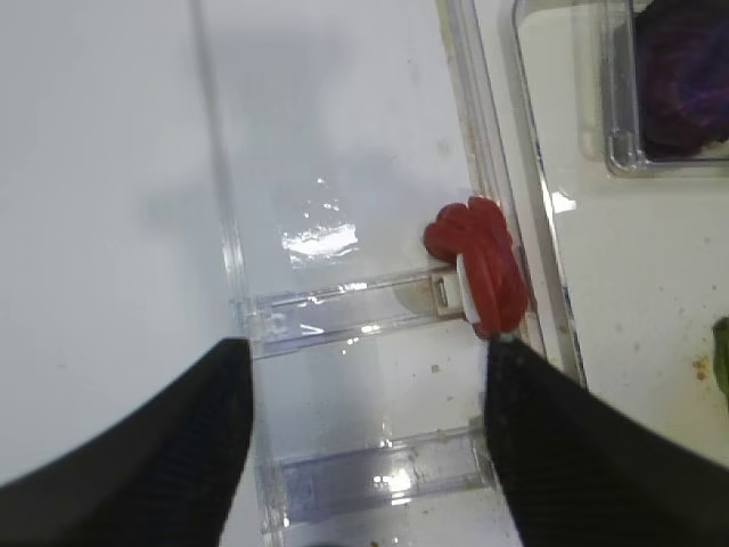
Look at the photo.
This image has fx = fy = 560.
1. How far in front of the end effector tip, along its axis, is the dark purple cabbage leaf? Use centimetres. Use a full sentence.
In the gripper's forward direction, the gap from the tips to the dark purple cabbage leaf measures 25.6 cm.
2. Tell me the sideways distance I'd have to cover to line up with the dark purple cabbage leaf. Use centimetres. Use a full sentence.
I need to move sideways to line up with the dark purple cabbage leaf, and the move is 19.1 cm to the right.
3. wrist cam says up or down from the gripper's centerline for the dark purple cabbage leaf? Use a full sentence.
The gripper, to aim squarely at the dark purple cabbage leaf, must move in the image up.
